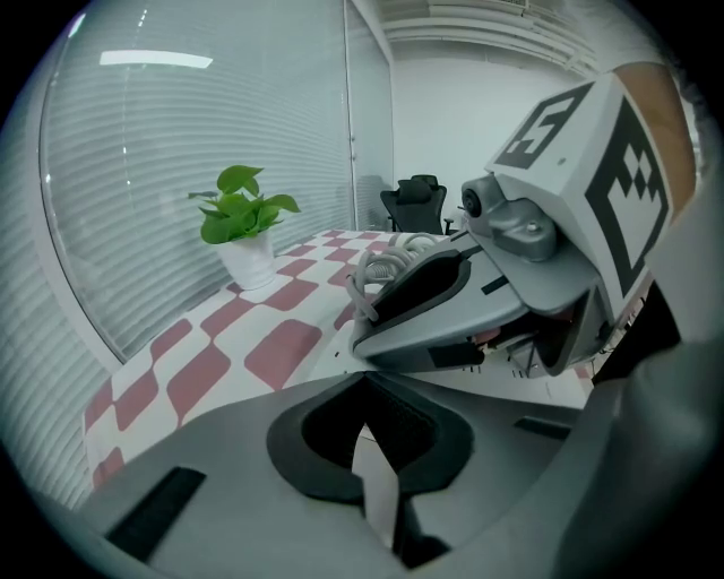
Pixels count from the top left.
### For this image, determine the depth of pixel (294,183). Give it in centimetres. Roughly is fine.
51 centimetres.

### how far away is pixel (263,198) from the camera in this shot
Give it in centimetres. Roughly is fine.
24 centimetres.

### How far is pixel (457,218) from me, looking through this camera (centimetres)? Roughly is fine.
171 centimetres.

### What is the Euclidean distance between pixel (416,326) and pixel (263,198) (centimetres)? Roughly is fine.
30 centimetres.

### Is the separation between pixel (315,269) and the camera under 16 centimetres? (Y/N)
N.

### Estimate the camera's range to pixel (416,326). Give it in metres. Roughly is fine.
0.08 metres.

